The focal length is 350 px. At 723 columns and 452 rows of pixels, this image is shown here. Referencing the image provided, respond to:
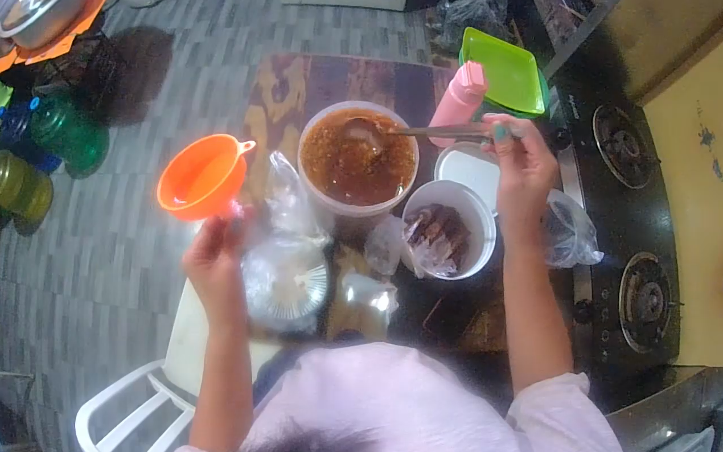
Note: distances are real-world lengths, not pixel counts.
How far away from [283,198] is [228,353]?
1.115ft

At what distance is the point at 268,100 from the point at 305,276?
39.5 centimetres

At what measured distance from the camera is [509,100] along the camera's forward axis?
0.642 metres

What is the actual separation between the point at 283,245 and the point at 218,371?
11.23 inches

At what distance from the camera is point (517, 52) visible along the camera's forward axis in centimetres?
67.3

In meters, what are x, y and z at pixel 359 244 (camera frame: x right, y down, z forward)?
(-0.003, 0.034, 0.647)

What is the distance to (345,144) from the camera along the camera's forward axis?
1.559 ft

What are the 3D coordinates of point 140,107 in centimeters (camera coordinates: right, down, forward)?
(-105.8, -57.1, 137.0)

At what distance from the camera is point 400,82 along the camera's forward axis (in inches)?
30.20

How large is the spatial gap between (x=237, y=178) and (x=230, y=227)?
6.4 centimetres

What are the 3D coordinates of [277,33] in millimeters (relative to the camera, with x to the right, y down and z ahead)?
(-431, -1009, 1599)

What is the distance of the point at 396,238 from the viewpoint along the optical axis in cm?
57.2

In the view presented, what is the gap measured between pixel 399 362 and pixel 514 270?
0.167 m

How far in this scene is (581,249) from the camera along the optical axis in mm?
563

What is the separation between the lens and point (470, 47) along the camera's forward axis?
666 millimetres

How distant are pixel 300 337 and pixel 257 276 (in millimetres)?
135

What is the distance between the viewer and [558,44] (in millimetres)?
762

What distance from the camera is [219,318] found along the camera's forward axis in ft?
1.017
